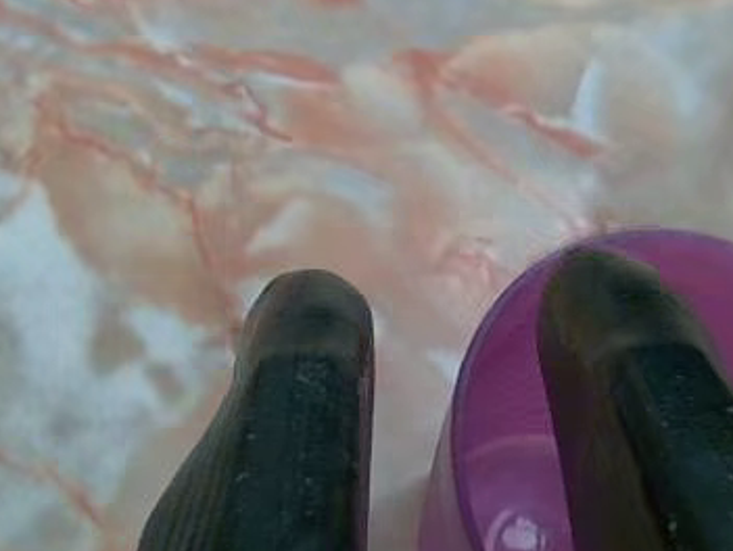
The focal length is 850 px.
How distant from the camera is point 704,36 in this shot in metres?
0.287

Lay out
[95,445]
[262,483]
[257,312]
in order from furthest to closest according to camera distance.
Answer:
[95,445] > [257,312] > [262,483]

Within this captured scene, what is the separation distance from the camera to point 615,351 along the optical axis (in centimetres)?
7.6

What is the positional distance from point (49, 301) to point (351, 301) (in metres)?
0.138

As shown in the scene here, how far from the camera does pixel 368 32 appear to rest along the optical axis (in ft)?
0.874

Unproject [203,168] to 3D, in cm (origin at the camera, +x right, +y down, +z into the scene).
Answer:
(-4.5, -3.0, 23.4)

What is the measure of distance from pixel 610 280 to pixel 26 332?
6.31 inches

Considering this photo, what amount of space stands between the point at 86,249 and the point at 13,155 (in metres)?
0.036

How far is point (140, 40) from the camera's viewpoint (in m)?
0.253

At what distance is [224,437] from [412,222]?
0.169m

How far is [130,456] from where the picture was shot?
0.640 feet

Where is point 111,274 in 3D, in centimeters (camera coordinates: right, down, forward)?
(-6.5, 0.0, 21.6)

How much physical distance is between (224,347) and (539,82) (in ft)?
0.436

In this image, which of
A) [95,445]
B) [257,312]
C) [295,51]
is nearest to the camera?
[257,312]

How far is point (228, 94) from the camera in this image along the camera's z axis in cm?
24.7

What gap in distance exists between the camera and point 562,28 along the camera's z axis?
0.916 feet

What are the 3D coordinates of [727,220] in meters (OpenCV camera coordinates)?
(0.109, -0.017, 0.250)

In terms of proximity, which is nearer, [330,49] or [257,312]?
[257,312]

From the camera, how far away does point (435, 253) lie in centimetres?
23.1

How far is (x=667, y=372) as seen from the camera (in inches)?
2.78

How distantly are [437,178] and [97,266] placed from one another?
0.096 metres

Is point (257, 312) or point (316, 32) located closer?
point (257, 312)
